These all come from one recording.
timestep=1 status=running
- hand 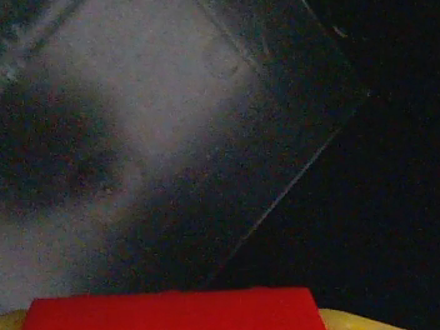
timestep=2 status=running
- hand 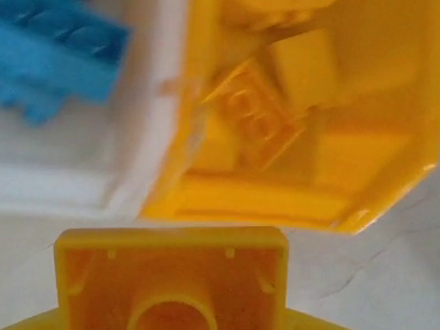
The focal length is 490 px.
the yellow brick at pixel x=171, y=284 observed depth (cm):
7
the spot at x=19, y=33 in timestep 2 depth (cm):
17
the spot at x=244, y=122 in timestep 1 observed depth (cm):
15
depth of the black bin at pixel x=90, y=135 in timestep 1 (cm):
13
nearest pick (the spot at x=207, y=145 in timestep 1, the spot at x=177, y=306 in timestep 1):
spot at x=177, y=306 in timestep 1
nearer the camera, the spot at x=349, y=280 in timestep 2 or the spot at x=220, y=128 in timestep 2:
spot at x=220, y=128 in timestep 2
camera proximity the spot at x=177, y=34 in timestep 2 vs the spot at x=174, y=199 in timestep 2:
spot at x=177, y=34 in timestep 2
